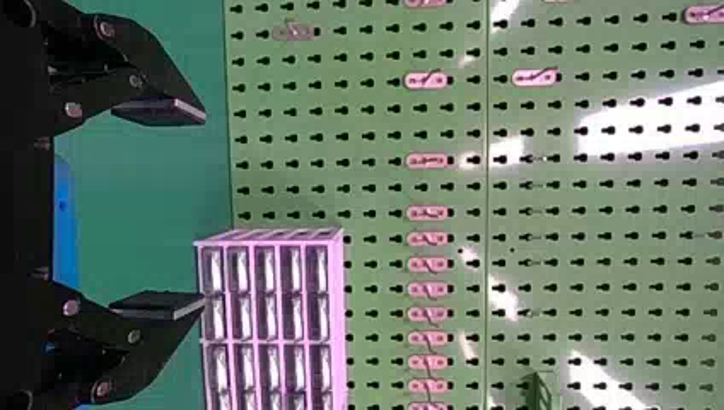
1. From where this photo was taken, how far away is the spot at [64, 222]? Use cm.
roughly 22.9 cm
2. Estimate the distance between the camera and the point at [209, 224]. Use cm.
roughly 73.0 cm
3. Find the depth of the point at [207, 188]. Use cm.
roughly 72.7 cm
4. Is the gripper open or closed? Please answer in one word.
Open
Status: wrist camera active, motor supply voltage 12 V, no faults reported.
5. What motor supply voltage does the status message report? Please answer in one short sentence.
The reported motor supply voltage is 12 V.
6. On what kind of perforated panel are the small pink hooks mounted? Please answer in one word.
Pegboard
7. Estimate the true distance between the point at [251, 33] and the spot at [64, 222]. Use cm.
roughly 58.3 cm
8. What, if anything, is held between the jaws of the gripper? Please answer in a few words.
Nothing is held.
